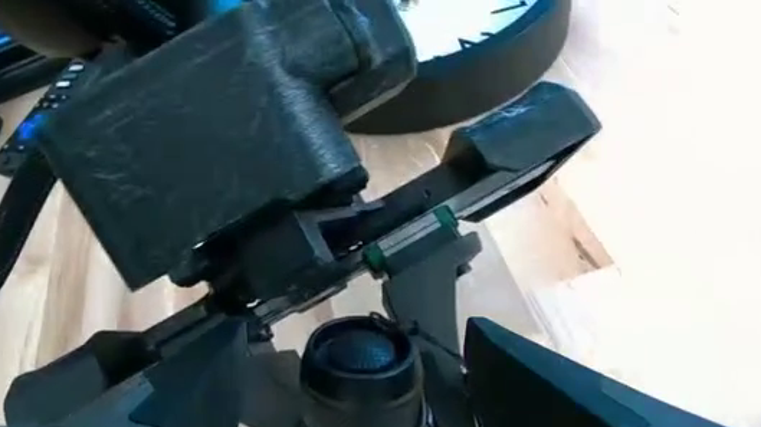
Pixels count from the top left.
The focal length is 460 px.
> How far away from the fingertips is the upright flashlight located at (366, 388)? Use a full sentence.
The gap between the jaw tips and the upright flashlight located at (366, 388) is about 1.5 cm.
